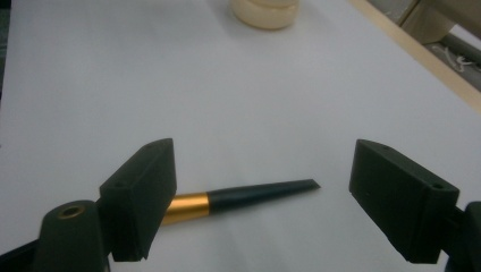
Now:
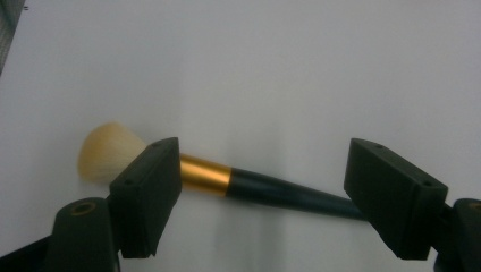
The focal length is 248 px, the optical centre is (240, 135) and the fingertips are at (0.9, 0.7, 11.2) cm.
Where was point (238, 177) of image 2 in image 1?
[214, 195]
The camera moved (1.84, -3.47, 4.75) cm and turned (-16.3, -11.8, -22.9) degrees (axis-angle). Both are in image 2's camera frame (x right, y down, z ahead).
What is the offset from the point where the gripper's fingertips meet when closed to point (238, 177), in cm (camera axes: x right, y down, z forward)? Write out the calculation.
Same point in image 1: (214, 195)
Lens distortion: small
Corrected for the turn = (214, 195) rotated by (16.3, 11.8, 22.9) degrees = (257, 120)
Disparity in y = 120 - 177 = -57 px
Pixels from centre = 120 - 135 = -15 px
Depth = (focal length * move down - pixels from centre * move ahead) / disparity = (248 * (-3.47) - (-15) * 4.75) / (-57) = (-860.56 - (-71.25)) / (-57) = -789.31 / (-57) = 13.8 cm
Right of the camera = (x - centre x) * depth / focal length = (238 - 240) * 13.8 / 248 = -0.1 cm
Down from the camera = (y - centre y) * depth / focal length = (177 - 135) * 13.8 / 248 = 2.3 cm
Offset = (right, down, depth) - fingertips = (-0.1, 2.3, 13.8) - (0.9, 0.7, 11.2) = (-1.0, 1.6, 2.6) cm
Would the fingertips close on that exact spot? no
